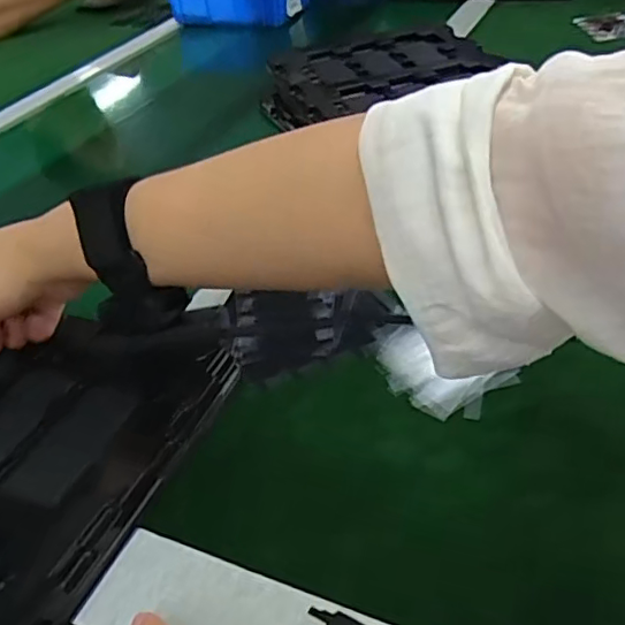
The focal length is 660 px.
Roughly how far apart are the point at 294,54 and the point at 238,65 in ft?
1.07

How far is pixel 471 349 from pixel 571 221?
0.07 metres

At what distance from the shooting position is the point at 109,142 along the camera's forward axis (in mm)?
1361

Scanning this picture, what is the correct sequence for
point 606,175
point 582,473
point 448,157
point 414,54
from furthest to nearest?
point 414,54 > point 582,473 > point 448,157 > point 606,175

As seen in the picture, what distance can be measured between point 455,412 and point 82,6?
1.05 metres

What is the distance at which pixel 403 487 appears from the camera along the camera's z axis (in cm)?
32.9

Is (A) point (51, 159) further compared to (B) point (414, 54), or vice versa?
(A) point (51, 159)

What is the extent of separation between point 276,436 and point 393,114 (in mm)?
187

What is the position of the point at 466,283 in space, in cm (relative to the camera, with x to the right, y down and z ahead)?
(5.6, -1.1, 24.2)

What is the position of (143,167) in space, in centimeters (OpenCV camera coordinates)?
(-35.3, -30.3, 138.2)

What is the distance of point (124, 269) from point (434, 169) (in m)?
0.16

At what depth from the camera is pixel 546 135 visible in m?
0.22

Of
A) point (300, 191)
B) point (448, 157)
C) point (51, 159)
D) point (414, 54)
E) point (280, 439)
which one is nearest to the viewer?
point (448, 157)

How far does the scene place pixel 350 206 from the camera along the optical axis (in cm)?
26.8

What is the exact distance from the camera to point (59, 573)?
0.961ft

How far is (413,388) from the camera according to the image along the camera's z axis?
1.226 ft

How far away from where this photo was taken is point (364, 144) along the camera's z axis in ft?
0.86

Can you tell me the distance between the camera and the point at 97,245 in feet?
1.06

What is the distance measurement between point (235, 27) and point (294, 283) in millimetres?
808

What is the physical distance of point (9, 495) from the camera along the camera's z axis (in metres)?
0.34

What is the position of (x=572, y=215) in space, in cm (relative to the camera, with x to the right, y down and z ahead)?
(8.5, -3.2, 21.7)

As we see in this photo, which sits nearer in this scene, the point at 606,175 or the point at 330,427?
the point at 606,175

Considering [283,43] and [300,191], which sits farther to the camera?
[283,43]
